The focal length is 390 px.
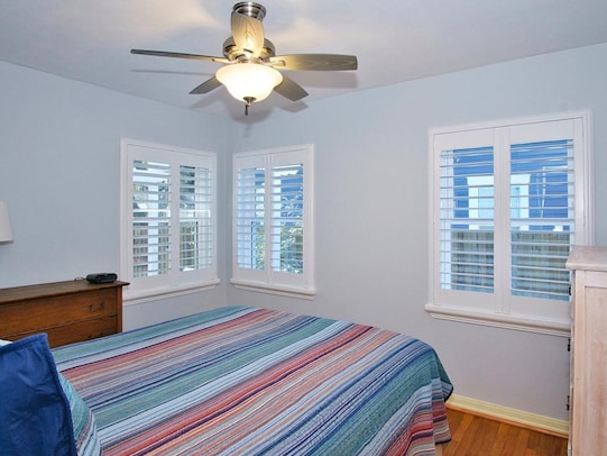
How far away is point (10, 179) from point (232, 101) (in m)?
1.85

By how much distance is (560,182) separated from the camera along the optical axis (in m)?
2.46

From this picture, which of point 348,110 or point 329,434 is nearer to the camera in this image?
point 329,434

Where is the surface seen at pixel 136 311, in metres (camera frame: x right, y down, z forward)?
(-1.50, 0.75, 3.52)

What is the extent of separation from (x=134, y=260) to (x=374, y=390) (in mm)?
2669

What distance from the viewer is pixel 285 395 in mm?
1447

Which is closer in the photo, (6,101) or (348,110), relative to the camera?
(6,101)

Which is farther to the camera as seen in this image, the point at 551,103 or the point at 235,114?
the point at 235,114

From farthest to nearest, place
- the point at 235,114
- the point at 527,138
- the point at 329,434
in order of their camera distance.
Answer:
the point at 235,114 → the point at 527,138 → the point at 329,434

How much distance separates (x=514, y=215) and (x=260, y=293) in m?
2.50

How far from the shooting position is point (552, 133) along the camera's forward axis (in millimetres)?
2514

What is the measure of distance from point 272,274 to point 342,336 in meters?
1.83

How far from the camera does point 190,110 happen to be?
155 inches

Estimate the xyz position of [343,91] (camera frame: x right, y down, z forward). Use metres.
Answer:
(0.36, -1.19, 3.35)

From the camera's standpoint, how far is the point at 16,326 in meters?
2.51

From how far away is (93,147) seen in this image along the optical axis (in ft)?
10.7

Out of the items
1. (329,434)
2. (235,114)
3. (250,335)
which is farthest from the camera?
(235,114)

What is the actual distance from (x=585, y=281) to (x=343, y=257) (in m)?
2.21

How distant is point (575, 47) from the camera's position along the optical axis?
2.43 meters

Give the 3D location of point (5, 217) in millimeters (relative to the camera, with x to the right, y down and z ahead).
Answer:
(-1922, -68, 2557)

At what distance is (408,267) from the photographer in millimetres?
3111

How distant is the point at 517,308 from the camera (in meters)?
2.65

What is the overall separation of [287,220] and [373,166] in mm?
1006
